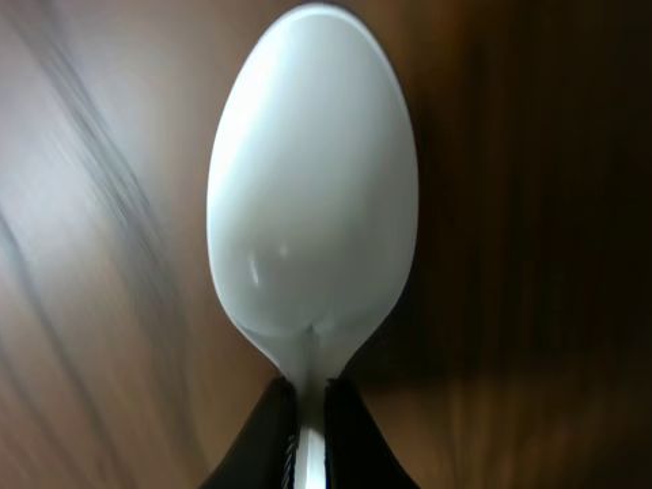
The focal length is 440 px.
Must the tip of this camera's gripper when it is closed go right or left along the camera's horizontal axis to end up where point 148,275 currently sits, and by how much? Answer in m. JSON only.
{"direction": "left", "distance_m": 0.029}

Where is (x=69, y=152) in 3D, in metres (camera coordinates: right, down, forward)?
(-0.044, -0.016, 0.074)

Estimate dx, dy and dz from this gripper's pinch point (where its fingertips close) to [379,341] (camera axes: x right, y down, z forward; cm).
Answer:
(1.7, -1.3, 0.1)

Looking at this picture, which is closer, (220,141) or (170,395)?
(220,141)

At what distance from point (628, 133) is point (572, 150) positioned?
1.0cm

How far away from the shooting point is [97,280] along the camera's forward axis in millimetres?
85

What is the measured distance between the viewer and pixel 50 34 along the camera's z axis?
0.214 ft

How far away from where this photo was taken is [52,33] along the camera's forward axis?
0.214 feet

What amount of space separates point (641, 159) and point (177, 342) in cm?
9.8

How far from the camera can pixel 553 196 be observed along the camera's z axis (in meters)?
0.09

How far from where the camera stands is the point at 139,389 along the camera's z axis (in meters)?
0.10

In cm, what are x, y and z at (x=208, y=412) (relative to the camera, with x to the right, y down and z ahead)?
(-2.8, 4.0, 10.3)

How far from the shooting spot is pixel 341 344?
9.0cm

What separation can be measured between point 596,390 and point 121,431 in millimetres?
118

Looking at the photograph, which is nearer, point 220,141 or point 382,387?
point 220,141

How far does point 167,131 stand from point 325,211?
3.0 cm

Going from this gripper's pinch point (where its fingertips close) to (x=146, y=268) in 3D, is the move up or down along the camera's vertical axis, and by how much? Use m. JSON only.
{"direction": "up", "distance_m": 0.029}

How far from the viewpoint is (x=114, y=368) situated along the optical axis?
96mm

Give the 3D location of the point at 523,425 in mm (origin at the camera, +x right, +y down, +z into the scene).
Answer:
(51, 47, 116)

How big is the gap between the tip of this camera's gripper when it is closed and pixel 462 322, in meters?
0.04

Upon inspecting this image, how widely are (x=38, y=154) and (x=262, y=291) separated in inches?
1.81

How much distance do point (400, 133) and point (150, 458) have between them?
0.328 feet

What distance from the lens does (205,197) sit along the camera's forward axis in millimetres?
77

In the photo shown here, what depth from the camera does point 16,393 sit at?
9.7 cm
